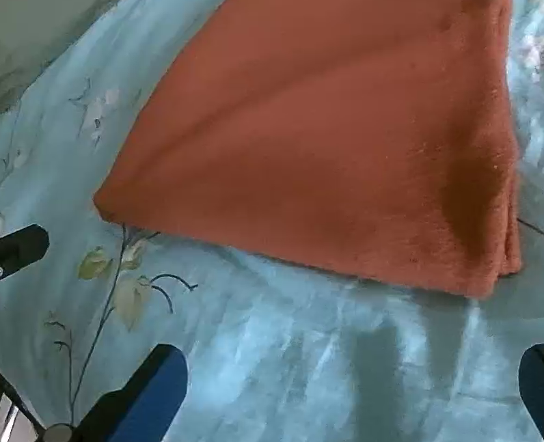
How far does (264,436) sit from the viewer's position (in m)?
0.164

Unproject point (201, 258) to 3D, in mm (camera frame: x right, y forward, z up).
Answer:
(-38, 224, -20)

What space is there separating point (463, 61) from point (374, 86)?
0.053m

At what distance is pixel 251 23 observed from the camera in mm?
281

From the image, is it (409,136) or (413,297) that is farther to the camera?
(409,136)

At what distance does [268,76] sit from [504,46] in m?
0.144

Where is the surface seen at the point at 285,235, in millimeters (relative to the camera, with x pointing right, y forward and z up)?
(6, 195, -7)

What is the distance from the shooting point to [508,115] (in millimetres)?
182

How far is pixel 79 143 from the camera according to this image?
353mm

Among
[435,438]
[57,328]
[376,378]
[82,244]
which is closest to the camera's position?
[435,438]

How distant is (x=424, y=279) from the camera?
16.5cm

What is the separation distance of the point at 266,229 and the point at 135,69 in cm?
29.4

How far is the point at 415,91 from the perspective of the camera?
206 millimetres

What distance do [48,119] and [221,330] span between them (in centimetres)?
35.7

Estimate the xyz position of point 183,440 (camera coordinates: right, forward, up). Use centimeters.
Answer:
(-4.5, 17.5, -10.1)

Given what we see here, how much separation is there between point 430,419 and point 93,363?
0.578ft

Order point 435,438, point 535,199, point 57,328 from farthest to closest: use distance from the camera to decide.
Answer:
point 57,328 → point 535,199 → point 435,438

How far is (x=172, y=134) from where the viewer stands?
0.250m

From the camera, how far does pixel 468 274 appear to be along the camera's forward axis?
155 millimetres

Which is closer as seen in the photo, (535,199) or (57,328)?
(535,199)

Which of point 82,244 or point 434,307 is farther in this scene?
point 82,244

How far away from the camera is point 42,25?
48.1 centimetres

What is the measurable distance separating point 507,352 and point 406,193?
0.275 feet
